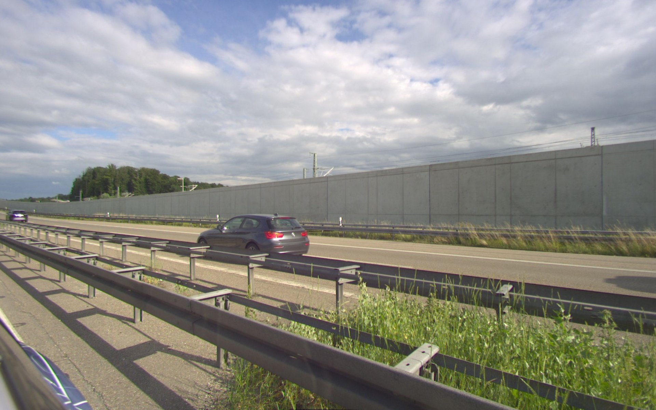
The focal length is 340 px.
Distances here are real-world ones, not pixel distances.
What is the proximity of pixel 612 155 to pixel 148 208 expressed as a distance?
57683 mm

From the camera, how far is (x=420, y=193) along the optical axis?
25.9 metres

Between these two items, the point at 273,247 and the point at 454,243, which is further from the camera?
the point at 454,243

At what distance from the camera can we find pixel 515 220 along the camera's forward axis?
21599 millimetres

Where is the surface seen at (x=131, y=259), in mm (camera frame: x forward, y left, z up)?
(10927, 6153, -1738)

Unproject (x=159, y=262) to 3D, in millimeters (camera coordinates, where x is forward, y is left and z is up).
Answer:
(10077, 4826, -1691)

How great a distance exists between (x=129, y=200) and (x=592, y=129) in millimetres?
71531

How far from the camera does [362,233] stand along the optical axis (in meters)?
7.84

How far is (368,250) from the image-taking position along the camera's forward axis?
7768 millimetres

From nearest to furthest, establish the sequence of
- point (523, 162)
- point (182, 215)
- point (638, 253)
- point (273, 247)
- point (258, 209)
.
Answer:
point (273, 247) < point (638, 253) < point (523, 162) < point (258, 209) < point (182, 215)

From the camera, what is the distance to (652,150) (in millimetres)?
17537

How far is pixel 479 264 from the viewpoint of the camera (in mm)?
10244

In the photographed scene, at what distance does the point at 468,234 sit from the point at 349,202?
13709mm

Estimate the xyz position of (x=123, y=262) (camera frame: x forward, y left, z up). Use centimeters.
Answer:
(984, 575, -166)

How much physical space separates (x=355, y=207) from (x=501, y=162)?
12.0 m

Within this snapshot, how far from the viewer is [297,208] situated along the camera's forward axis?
34630 millimetres

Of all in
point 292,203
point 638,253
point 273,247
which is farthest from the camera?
point 292,203

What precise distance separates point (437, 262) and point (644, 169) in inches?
605

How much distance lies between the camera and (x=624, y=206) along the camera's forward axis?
18.2m

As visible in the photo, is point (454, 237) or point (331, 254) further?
point (454, 237)

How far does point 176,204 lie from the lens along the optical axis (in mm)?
49969

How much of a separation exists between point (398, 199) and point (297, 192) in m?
11.5
